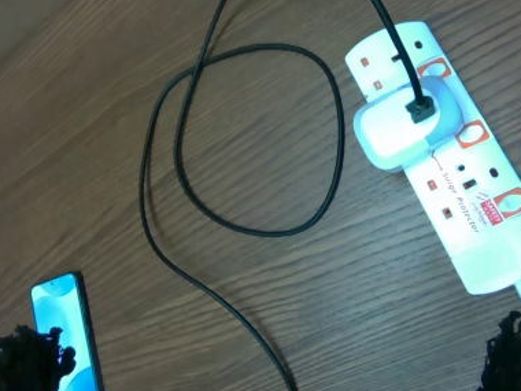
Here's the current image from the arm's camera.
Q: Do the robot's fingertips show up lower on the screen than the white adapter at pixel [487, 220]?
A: Yes.
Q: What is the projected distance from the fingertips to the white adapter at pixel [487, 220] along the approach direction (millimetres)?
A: Looks like 195 mm.
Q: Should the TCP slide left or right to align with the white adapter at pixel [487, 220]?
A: It's right for the white adapter at pixel [487, 220].
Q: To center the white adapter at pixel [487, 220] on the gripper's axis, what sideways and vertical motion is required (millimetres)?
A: It's 143 mm to the right and 72 mm down.
